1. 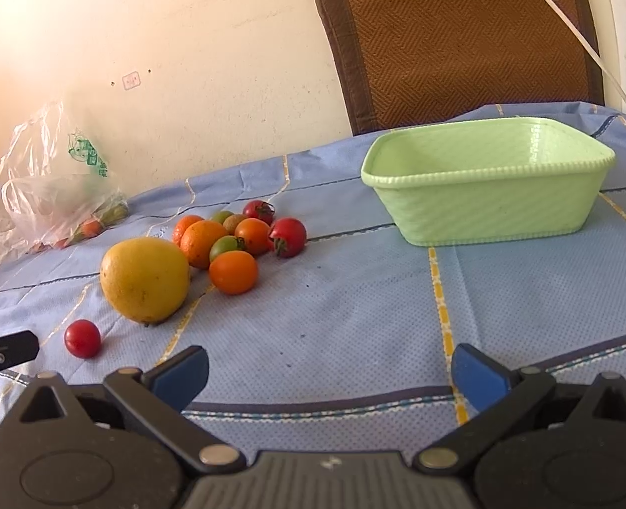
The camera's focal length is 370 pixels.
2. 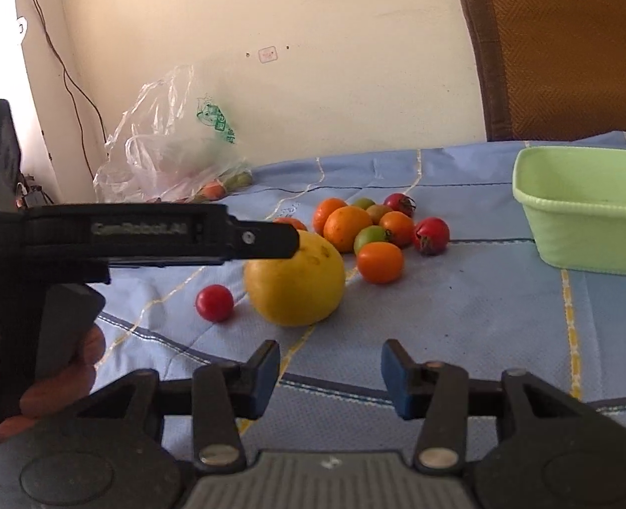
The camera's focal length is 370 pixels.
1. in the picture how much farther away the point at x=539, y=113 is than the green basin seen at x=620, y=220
231mm
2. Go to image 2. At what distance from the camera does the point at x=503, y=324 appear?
188mm
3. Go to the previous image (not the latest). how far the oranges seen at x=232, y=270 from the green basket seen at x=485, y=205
163mm
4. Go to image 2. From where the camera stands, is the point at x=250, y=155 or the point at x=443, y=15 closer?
the point at x=443, y=15
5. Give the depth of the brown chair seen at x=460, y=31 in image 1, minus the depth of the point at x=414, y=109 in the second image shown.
-106mm
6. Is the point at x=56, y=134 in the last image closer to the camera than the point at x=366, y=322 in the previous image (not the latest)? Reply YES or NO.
NO
